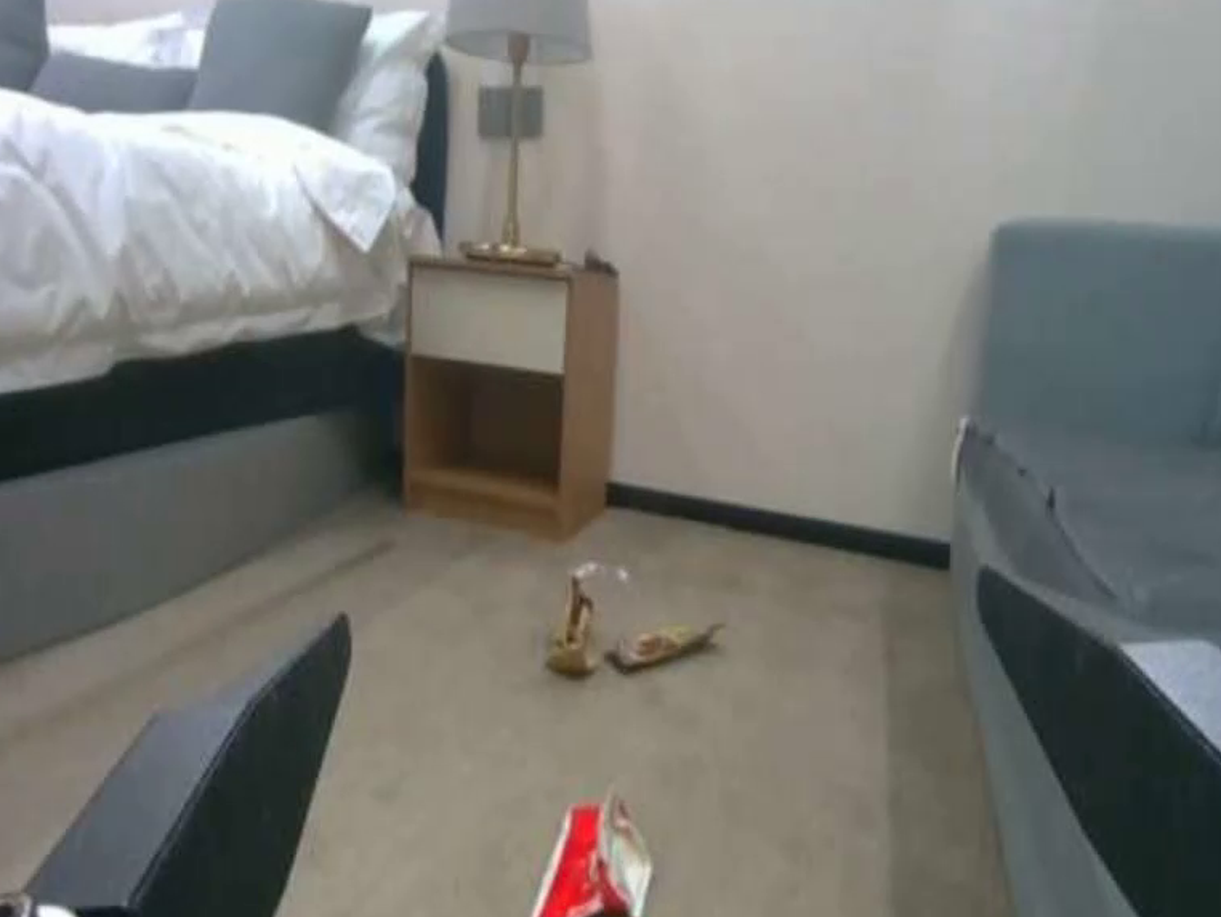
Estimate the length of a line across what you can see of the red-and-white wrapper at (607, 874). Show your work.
Physical size ≈ 9.7 cm
Edge pixels: (551, 856), (647, 887)
Apparent size = sqrt((647 - 551)^2 + (887 - 856)^2) = 101 px
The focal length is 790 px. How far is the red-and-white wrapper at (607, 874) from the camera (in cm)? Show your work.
Distance from the camera = focal length * physical size / apparent size = 790 * 9.7 / 101 = 75.9 cm
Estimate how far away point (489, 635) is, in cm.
126.9
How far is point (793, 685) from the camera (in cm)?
120.3
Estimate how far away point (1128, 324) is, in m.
1.447
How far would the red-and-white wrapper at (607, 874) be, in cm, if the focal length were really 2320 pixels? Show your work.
Distance from the camera = focal length * physical size / apparent size = 2320 * 9.7 / 101 = 222.8 cm
